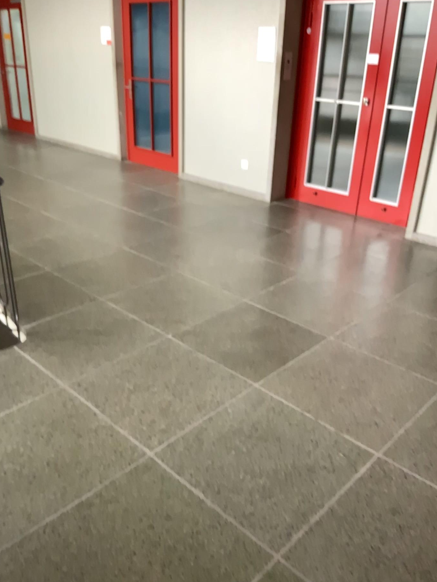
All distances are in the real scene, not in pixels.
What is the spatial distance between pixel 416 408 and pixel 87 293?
7.06 ft

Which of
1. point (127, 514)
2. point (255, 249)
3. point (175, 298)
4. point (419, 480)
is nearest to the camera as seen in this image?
point (127, 514)

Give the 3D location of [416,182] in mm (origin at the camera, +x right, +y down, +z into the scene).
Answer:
(1766, -966, 4609)

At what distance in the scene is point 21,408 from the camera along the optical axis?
2416 millimetres

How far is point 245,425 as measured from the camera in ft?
7.74

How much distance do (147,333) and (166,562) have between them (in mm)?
1487

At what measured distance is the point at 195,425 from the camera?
2351mm

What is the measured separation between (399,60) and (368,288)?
2.42 metres

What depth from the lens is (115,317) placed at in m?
3.20

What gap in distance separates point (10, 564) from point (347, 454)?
134cm

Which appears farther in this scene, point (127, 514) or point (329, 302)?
point (329, 302)

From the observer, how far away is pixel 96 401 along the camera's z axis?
8.14ft

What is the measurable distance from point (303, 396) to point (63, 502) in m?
1.21

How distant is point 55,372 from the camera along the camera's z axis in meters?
2.68

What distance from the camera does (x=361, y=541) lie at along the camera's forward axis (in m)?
1.81

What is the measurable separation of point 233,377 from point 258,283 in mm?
1164

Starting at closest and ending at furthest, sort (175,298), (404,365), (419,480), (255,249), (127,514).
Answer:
1. (127,514)
2. (419,480)
3. (404,365)
4. (175,298)
5. (255,249)

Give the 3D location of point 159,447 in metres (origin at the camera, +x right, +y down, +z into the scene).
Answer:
(-0.25, 0.67, 2.22)

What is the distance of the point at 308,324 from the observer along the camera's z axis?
3.22 meters

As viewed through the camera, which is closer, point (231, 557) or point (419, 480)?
point (231, 557)

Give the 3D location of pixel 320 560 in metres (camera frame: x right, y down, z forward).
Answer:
(0.34, 0.90, 1.74)

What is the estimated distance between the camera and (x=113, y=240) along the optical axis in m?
4.41

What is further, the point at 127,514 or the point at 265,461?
the point at 265,461
